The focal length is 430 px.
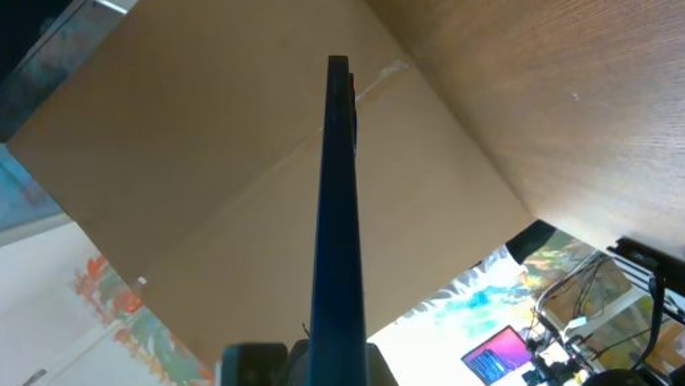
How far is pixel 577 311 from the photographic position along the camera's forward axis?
228.5 centimetres

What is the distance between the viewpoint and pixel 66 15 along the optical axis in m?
0.84

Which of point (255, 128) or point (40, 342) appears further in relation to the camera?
point (40, 342)

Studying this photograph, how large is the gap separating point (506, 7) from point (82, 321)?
2.87 m

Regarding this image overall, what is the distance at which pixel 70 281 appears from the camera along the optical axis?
2472 millimetres

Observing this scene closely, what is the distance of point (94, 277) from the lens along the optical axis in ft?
8.13

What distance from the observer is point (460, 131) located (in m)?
0.82

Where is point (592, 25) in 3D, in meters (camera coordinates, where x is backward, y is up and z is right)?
(-0.266, 0.103, 0.155)

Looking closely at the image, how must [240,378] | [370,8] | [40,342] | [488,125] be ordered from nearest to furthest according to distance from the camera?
[240,378] < [488,125] < [370,8] < [40,342]

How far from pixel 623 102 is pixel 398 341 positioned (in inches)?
103.94

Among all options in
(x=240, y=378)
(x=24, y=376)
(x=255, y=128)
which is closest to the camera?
(x=240, y=378)

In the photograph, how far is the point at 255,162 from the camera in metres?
0.86

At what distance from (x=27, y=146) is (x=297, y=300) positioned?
661 millimetres

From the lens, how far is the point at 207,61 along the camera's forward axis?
32.46 inches

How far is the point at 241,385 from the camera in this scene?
0.938ft

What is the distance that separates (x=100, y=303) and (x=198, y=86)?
218.3 centimetres

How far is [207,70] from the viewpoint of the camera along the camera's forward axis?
828 mm

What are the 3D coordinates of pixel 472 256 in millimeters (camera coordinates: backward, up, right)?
(-860, -129, 261)

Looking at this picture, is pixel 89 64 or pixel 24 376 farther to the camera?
pixel 24 376

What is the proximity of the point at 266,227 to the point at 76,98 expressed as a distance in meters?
0.46

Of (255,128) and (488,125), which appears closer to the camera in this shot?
(488,125)

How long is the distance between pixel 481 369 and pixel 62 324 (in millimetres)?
2498

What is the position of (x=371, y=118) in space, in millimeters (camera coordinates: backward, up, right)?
(-825, 141, 56)
